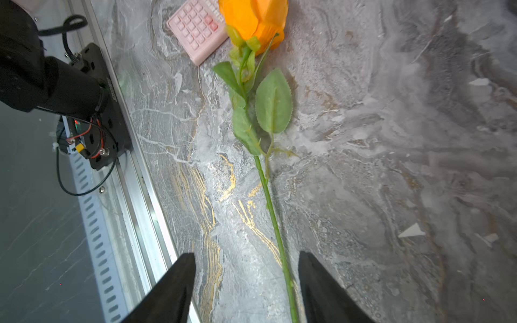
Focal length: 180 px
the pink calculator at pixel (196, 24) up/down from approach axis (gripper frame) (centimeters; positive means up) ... 13
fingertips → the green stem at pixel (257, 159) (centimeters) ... 10
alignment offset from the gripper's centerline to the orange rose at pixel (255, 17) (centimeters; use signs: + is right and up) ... [1, 12]
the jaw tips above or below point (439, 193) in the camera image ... below
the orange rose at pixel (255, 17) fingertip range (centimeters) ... 19
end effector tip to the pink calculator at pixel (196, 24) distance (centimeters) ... 26
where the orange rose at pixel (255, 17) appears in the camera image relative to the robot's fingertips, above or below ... above
